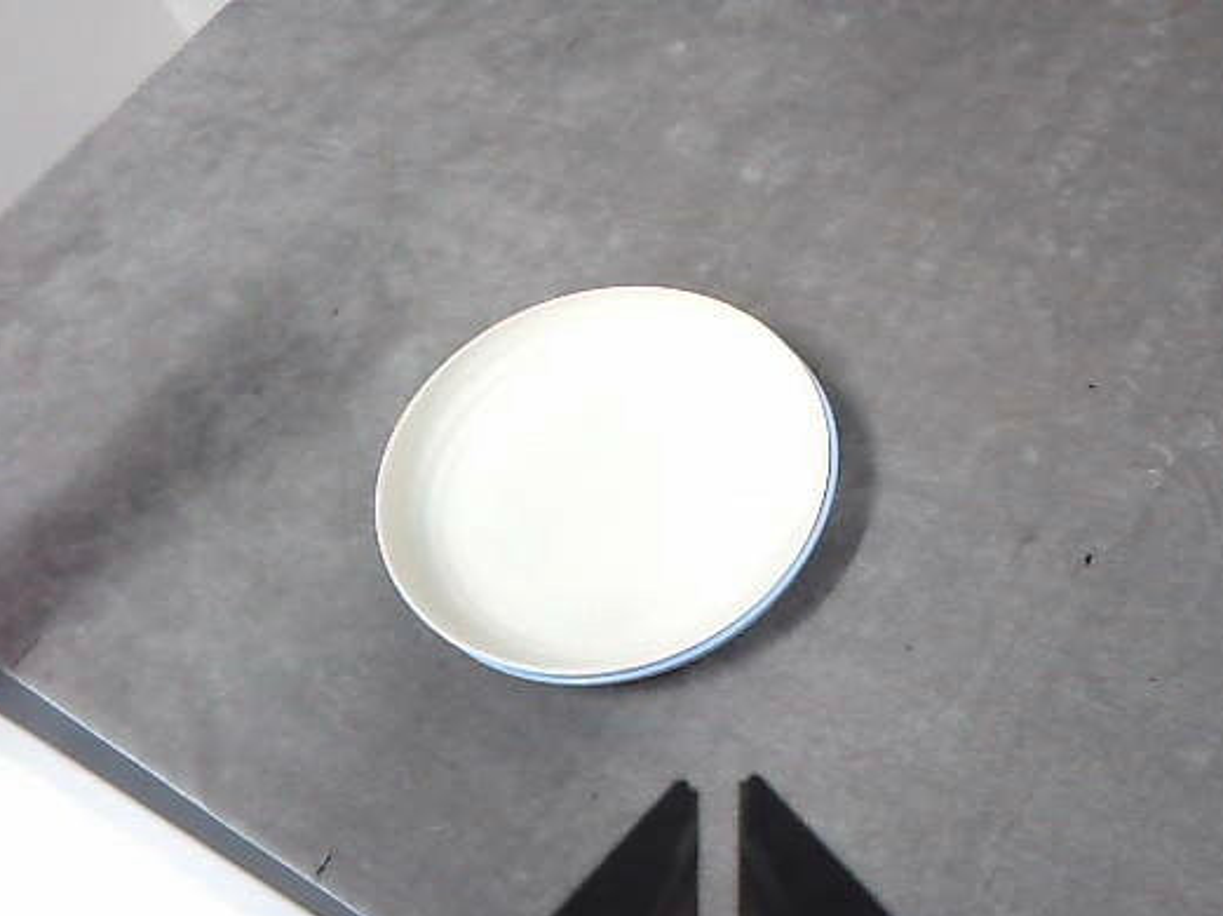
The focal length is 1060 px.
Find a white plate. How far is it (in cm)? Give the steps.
Location: (609, 475)
Opposite edges: (451, 639), (763, 327)
Apparent size = sqrt((763 - 451)**2 + (639 - 327)**2) = 441 px
Real size ~ 19.6 cm
Depth = focal length * real size / apparent size = 1060 * 19.6 / 441 = 47.1 cm
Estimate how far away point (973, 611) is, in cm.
42.0
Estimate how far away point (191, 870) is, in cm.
44.2
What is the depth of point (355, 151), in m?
0.682
